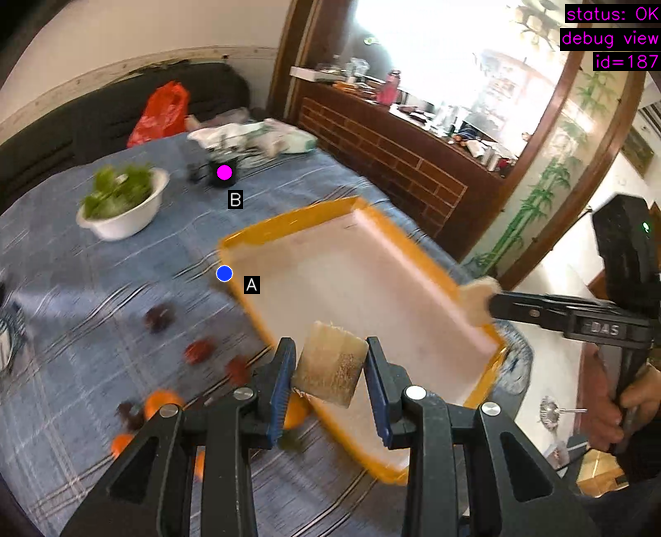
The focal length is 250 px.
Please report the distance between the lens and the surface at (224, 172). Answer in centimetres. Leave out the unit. 37.8
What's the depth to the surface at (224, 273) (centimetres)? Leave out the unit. 29.0
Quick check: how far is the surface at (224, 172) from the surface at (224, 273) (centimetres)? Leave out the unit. 20.2
